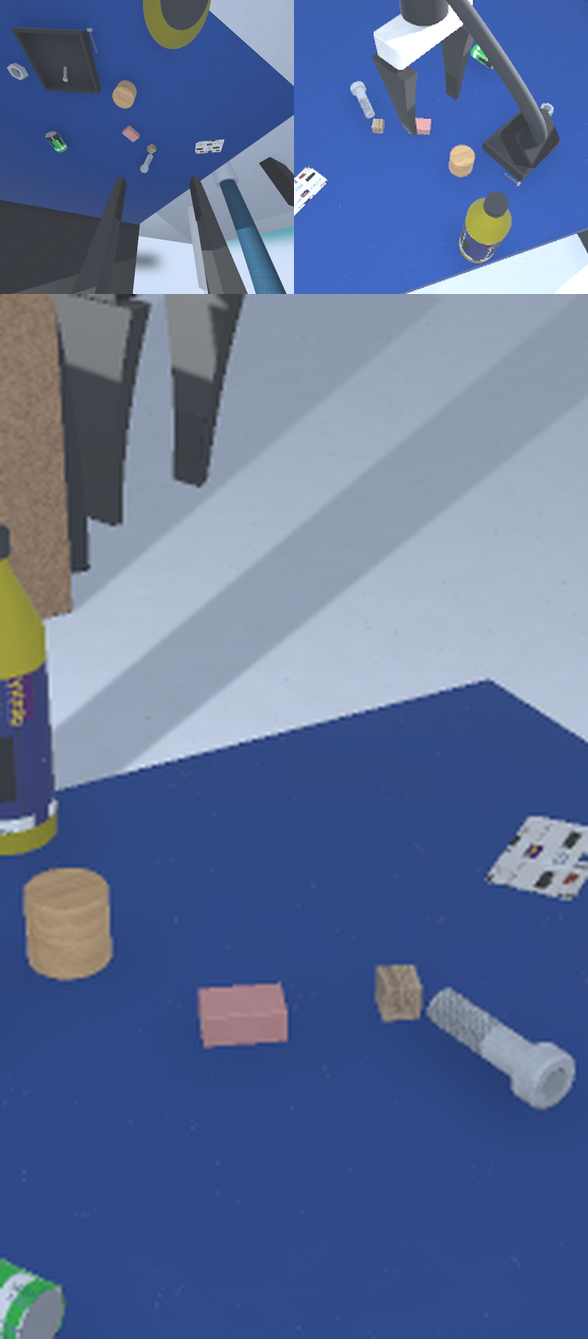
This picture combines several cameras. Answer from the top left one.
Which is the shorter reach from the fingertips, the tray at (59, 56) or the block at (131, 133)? The block, it's closer.
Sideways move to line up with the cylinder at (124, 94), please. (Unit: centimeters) Roughly 6.7 cm to the left for the cylinder at (124, 94).
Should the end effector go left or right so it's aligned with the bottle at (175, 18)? Right, no doubt.
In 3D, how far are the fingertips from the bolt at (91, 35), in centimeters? Approximately 28.7 cm.
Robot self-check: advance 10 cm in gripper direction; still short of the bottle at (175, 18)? no
